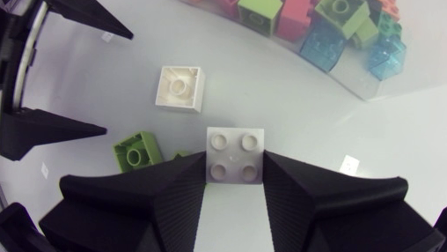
The loose white brick @ (180, 88) is how far from point (114, 107)? 8 cm
How far is the loose white brick @ (180, 88) from me, looking through this camera? 15 cm
Find which of point (114, 107) and point (348, 149) lies farther from the camera. Point (114, 107)
Check whether the distance from the camera to point (234, 244) is below 20 cm. Answer yes or no. Yes
Tell me how far into the scene point (323, 41) sits, measured from the camera. 11 cm
What's the 3D distance point (104, 75) to point (348, 149)? 25 cm
Which one is closer to the lens, point (92, 159) or point (334, 92), in this image? Point (334, 92)
So how far is point (234, 244) from point (334, 92)? 15 cm
